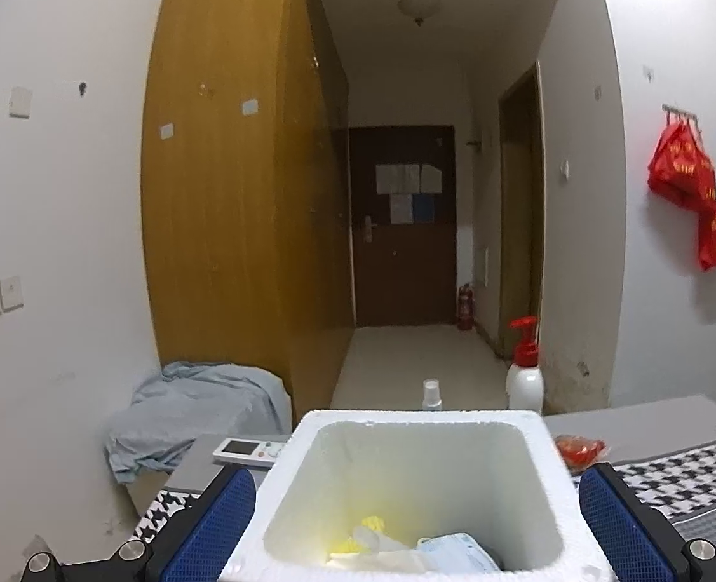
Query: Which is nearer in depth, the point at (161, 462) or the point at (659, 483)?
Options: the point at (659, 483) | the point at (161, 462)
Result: the point at (659, 483)
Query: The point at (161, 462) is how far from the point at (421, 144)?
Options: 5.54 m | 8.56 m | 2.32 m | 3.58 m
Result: 3.58 m
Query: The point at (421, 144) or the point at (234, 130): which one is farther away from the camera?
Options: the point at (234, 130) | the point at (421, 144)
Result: the point at (421, 144)
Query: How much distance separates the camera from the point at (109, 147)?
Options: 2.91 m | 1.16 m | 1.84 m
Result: 1.16 m
